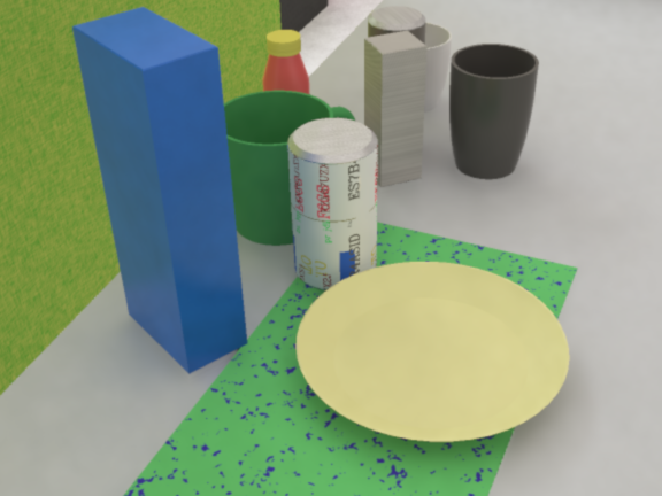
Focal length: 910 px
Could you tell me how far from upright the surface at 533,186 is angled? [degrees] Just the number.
90

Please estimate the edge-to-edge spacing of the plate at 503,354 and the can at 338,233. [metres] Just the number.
0.005

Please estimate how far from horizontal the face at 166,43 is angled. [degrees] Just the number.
0

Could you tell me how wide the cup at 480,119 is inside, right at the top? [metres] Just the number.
0.071

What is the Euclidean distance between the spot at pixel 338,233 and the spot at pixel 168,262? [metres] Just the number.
0.144

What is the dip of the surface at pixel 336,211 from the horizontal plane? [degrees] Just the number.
90

